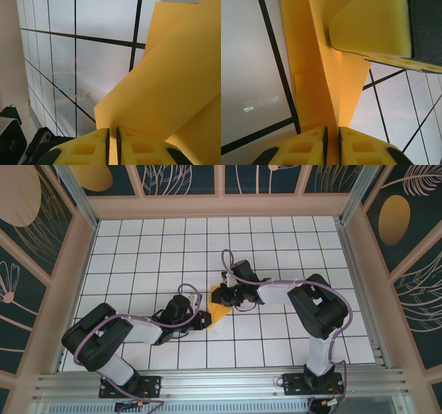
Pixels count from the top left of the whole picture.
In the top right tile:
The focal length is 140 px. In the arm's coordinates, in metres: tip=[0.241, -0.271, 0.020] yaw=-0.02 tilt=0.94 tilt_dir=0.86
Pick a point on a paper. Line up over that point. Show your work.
Paper: pixel (321, 79)
Spot straight below the gripper: (332, 132)
Error right in the image ≈ -0.010 m
Error up in the image ≈ 0.037 m
Image right, in the arm's axes = (cos(yaw), sin(yaw)) = (cos(-0.02), sin(-0.02)) = (1.000, -0.020)
Image up, in the arm's axes = (-sin(yaw), cos(yaw)) = (0.020, 1.000)
Move = error right × image right + error up × image up = -0.010 × (1.000, -0.020) + 0.037 × (0.020, 1.000) = (-0.009, 0.037) m
Target = tip + move = (0.241, -0.271) + (-0.009, 0.037) = (0.232, -0.234) m
Length of the move = √((-0.009)² + 0.037²) = 0.038 m
Already lined up (within 0.02 m)? 0.038 ≥ 0.02, so no
